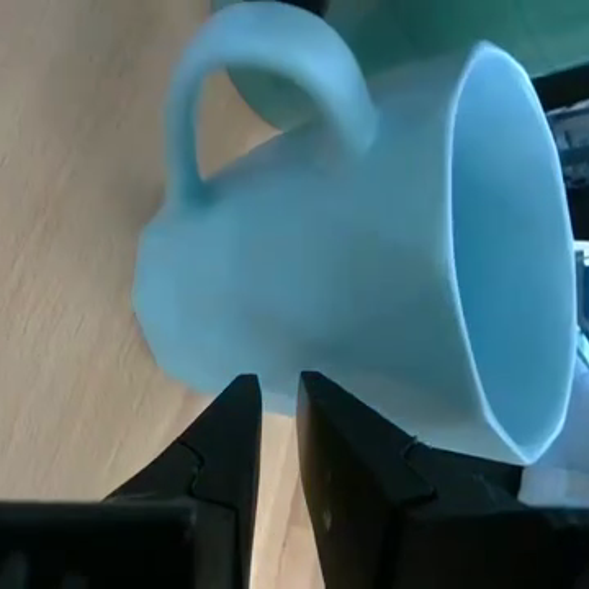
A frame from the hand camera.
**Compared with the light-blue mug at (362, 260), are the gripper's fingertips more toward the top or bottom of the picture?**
bottom

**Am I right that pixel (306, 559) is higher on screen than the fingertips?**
no

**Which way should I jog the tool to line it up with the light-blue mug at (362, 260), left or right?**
right

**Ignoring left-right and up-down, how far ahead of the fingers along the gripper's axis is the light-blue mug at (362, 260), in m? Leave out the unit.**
0.006

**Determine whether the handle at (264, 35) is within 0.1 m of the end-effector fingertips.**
yes

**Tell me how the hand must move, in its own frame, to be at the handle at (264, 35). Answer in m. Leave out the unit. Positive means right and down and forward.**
(-0.003, -0.068, 0.014)

